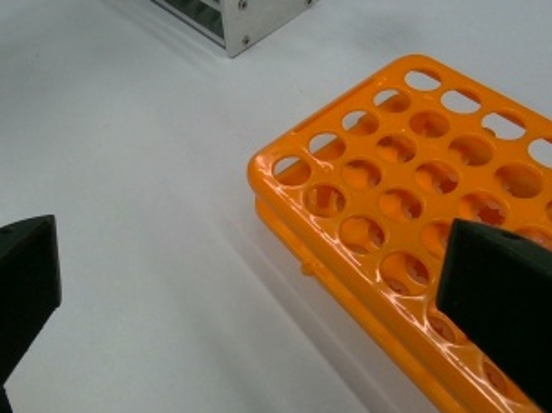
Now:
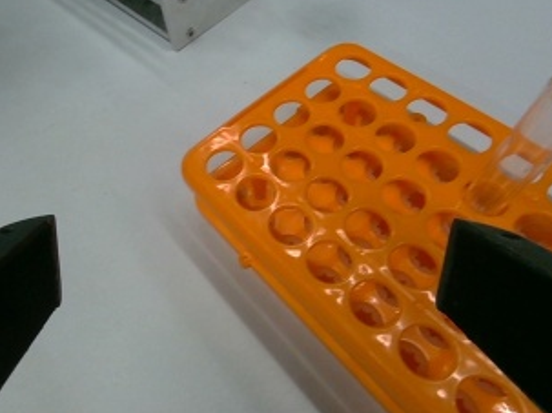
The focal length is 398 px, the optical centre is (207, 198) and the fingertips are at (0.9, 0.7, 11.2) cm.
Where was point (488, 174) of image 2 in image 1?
out of view
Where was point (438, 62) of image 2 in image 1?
[504, 78]
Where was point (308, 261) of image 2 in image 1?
[380, 271]
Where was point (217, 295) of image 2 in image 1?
[275, 302]
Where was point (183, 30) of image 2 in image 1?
[239, 37]
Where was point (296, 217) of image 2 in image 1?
[360, 227]
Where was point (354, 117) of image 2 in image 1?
[424, 129]
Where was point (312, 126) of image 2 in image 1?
[383, 135]
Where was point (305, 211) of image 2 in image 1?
[375, 222]
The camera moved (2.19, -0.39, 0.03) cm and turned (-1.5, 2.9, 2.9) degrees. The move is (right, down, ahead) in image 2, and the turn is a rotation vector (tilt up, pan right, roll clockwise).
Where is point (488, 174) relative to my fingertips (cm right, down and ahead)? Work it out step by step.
In image 1: out of view, so can't triangulate
Depth by eye ≈ 14.7 cm
Right of the camera = (x - centre x) · depth / focal length = (488 - 207) · 14.7 / 398 = 10.4 cm
Down from the camera = (y - centre y) · depth / focal length = (174 - 198) · 14.7 / 398 = -0.9 cm
Offset = (right, down, depth) - fingertips = (10.4, -0.9, 14.7) - (0.9, 0.7, 11.2) = (9.5, -1.6, 3.5) cm
Is that point where the fingertips would close? no
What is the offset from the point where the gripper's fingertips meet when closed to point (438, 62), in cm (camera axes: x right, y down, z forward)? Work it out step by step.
In image 1: (504, 78)
Lens distortion: small
With the camera's turn undone = (504, 78) rotated by (1.5, -2.9, -2.9) degrees = (470, 57)
Disparity in x = 470 - 438 = 32 px
Pixels from centre = 470 - 207 = 263 px
Depth = (focal length · move right - pixels from centre · move ahead) / disparity = (398 · 2.19 - 263 · 0.03) / 32 = (871.62 - 7.89) / 32 = 863.73 / 32 = 27.0 cm
Right of the camera = (x - centre x) · depth / focal length = (438 - 207) · 27.0 / 398 = 15.7 cm
Down from the camera = (y - centre y) · depth / focal length = (62 - 198) · 27.0 / 398 = -9.2 cm
Offset = (right, down, depth) - fingertips = (15.7, -9.2, 27.0) - (0.9, 0.7, 11.2) = (14.8, -9.9, 15.8) cm
Is that point where the fingertips would close? no
